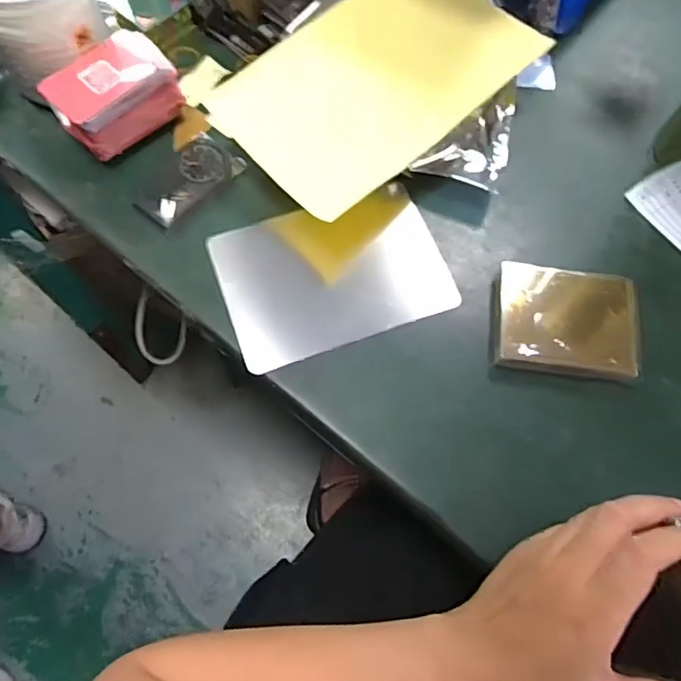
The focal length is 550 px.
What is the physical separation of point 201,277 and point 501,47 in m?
0.33

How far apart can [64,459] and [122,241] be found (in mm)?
834

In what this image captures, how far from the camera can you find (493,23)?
485 millimetres

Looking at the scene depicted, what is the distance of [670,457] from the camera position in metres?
0.41

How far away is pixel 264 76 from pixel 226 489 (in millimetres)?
843

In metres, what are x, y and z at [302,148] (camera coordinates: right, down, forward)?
(-0.031, -0.154, 0.443)

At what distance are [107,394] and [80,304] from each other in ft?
1.04

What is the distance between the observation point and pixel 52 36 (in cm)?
44.0

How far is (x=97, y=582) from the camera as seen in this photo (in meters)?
1.05

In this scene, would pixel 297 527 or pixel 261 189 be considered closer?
pixel 261 189

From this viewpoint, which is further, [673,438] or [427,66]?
[427,66]

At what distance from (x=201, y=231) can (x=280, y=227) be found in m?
0.07

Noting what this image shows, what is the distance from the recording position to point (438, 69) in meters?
0.47

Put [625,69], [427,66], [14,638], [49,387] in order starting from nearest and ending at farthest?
[427,66]
[625,69]
[14,638]
[49,387]

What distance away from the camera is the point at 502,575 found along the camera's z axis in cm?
31.8

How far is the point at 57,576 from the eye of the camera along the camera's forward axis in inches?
40.97

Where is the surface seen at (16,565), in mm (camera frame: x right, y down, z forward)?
(-610, 425, 1037)

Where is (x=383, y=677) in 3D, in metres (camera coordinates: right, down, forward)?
(0.024, 0.189, 0.309)

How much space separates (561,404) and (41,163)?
1.590 ft

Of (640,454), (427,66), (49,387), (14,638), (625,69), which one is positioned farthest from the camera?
(49,387)

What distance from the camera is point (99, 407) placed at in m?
1.16

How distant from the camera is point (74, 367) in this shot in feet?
3.91

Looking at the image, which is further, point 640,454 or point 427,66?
point 427,66
